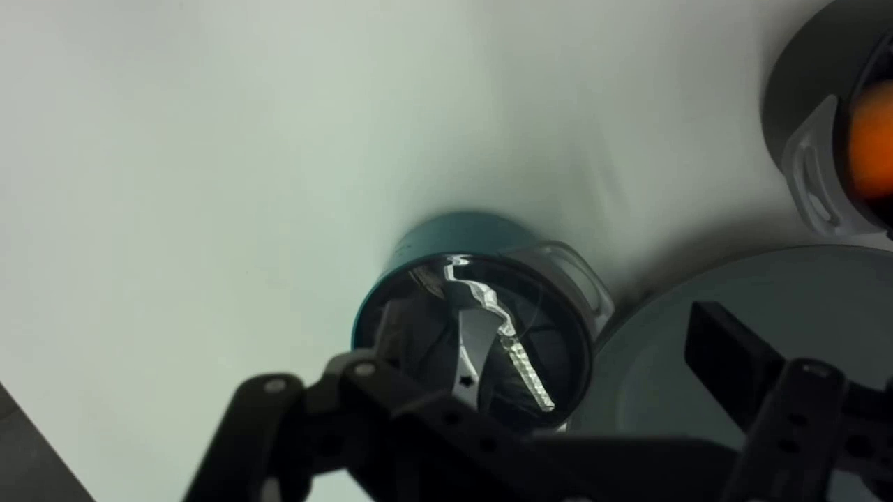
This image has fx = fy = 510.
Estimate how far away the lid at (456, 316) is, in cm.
23.8
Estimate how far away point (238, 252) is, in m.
0.329
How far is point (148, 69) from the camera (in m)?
0.288
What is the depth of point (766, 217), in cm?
29.6
